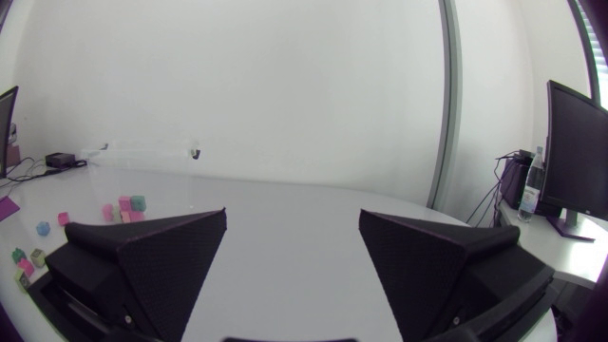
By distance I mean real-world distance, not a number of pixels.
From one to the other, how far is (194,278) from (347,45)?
84.0 cm

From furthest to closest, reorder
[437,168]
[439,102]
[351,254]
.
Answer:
[439,102] > [437,168] > [351,254]

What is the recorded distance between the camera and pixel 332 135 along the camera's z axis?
2.584 feet

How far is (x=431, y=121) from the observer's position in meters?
0.796

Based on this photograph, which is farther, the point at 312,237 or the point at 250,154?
the point at 250,154

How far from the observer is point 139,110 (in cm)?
71.9

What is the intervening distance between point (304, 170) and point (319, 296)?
56.1 cm

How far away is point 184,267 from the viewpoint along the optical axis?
6.2cm

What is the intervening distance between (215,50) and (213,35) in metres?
0.067

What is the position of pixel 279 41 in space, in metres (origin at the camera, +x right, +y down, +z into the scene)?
(-0.057, -0.433, 0.703)

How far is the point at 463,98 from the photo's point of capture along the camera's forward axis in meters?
0.793

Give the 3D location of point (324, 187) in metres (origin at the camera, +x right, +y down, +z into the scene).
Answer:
(0.106, 0.101, 0.785)

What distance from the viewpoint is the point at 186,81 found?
71.1 centimetres

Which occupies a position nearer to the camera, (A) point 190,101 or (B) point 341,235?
(B) point 341,235

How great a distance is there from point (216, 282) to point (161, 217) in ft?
0.734

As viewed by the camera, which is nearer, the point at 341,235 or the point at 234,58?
the point at 341,235

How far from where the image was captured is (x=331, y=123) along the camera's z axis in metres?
0.778

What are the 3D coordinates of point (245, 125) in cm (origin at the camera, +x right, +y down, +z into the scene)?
(-18.0, -12.4, 76.3)

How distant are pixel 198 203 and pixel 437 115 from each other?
98.2 centimetres

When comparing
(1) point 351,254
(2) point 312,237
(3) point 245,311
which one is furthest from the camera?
(2) point 312,237

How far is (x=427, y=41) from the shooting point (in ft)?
2.355

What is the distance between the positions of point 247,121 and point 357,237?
0.539m

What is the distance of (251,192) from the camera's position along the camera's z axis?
685mm
